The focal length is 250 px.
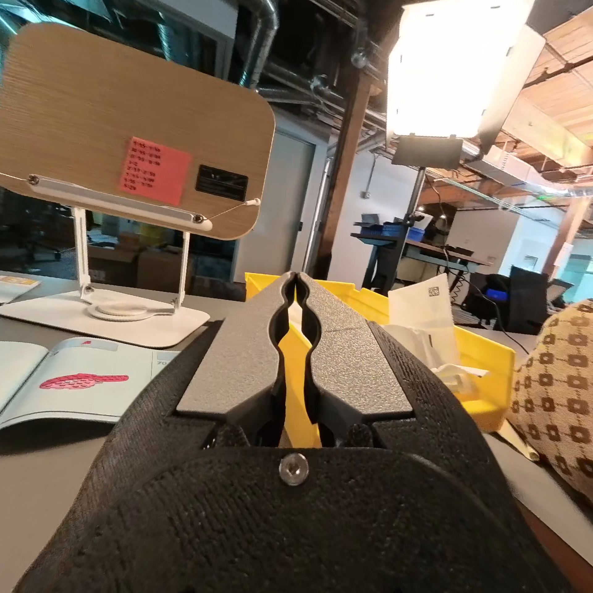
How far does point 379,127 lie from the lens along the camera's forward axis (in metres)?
3.105

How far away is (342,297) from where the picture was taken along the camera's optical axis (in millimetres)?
479

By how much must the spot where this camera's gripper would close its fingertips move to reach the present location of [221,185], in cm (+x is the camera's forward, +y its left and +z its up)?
(21.2, 11.0, 15.0)

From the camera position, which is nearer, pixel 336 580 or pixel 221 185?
pixel 336 580

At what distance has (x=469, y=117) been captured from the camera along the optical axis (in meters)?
0.597

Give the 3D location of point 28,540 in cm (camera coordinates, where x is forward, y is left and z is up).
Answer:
(11.9, 12.9, -11.7)

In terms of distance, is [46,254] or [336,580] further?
[46,254]

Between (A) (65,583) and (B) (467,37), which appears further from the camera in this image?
(B) (467,37)

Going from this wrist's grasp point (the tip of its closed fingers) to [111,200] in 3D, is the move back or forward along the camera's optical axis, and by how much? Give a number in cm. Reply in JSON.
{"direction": "forward", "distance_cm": 16.5}

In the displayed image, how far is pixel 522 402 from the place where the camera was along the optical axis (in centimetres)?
27.9

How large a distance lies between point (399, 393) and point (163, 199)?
0.386m

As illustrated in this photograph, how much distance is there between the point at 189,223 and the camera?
0.338m

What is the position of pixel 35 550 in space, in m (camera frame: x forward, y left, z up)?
(0.117, 0.123, -0.119)

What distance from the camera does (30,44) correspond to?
0.320m

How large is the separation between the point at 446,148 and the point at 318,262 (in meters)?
2.318

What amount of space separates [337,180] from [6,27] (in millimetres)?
4778

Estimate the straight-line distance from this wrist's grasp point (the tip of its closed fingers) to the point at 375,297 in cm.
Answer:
29.1

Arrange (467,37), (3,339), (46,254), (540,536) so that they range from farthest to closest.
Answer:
(46,254)
(467,37)
(3,339)
(540,536)

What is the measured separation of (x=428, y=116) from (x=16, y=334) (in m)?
0.881

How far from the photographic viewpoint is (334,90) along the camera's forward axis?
2813mm

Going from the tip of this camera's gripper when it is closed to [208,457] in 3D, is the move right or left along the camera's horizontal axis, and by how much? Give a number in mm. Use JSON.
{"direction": "left", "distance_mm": 18}

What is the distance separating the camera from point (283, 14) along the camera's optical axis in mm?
2576

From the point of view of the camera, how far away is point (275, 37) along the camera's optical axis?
2.756m

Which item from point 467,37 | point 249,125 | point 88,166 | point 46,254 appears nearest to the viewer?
point 88,166

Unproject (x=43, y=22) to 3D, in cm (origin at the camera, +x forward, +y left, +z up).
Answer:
(32.5, 33.0, 35.8)

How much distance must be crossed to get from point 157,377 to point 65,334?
321 millimetres

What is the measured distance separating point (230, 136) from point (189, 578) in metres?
0.444
